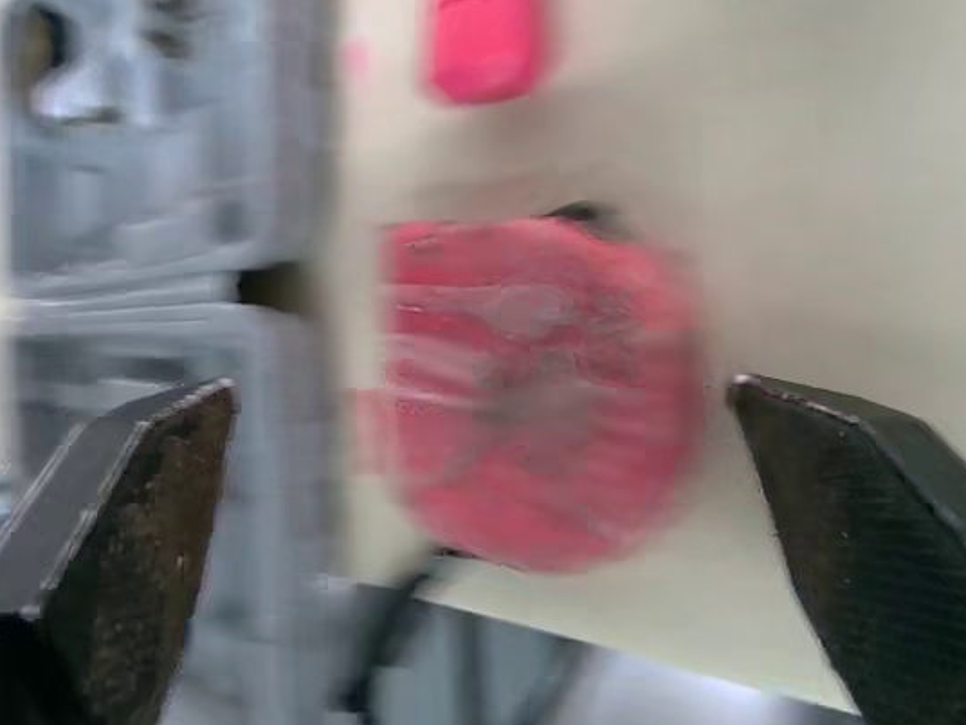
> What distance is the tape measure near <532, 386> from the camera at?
Roughly 103 mm from the viewpoint.
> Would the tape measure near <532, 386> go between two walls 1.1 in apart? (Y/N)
N
